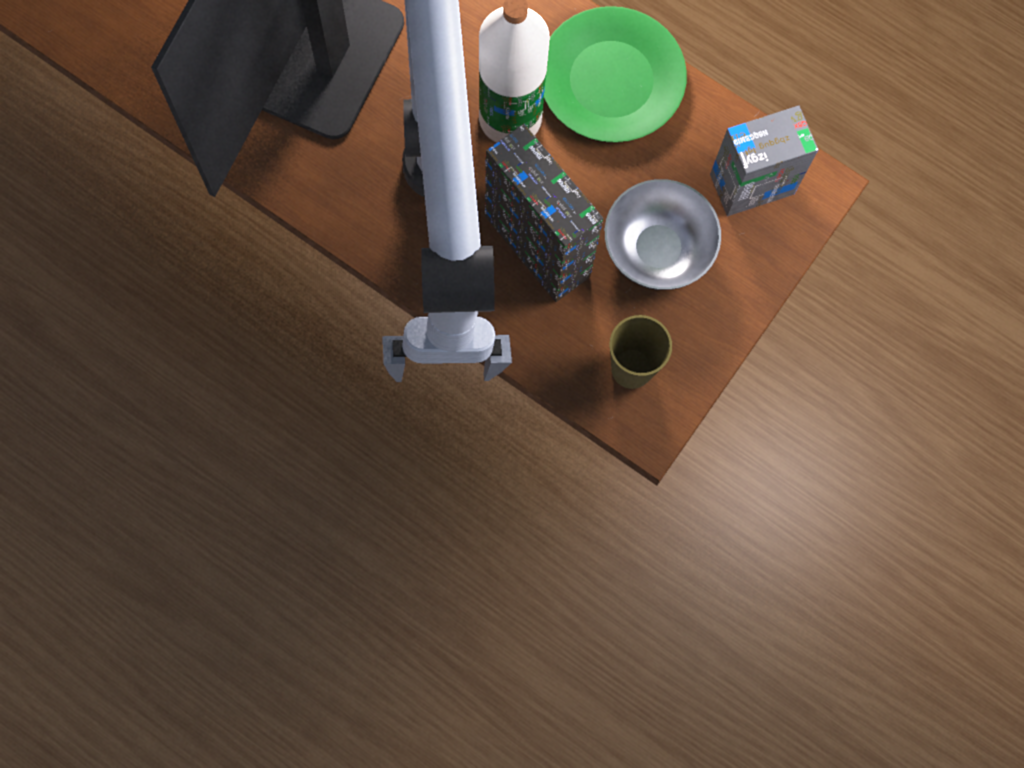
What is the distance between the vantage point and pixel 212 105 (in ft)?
5.867

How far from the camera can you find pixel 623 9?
2.142 meters

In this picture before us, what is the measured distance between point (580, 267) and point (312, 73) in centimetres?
48.4

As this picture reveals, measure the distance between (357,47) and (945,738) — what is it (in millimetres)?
1563

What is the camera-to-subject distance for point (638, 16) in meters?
2.141

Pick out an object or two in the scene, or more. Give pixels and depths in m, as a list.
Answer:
- plate [614,74]: 2.135 m

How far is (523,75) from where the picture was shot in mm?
1903

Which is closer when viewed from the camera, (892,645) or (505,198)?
(505,198)

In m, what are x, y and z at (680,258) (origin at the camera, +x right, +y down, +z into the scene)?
(0.230, -0.171, 2.068)

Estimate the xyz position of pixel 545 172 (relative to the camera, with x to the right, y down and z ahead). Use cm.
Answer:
(4.1, -25.9, 185.8)

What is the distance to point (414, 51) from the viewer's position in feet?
5.450

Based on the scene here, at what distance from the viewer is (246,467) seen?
2.761 metres

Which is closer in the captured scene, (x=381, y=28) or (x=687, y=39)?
(x=381, y=28)

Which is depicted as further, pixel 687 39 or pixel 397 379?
pixel 687 39

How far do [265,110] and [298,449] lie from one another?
833 mm

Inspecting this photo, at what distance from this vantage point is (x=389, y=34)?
7.011 feet

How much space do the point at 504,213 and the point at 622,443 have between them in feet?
1.115

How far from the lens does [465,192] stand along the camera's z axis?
1.677 metres
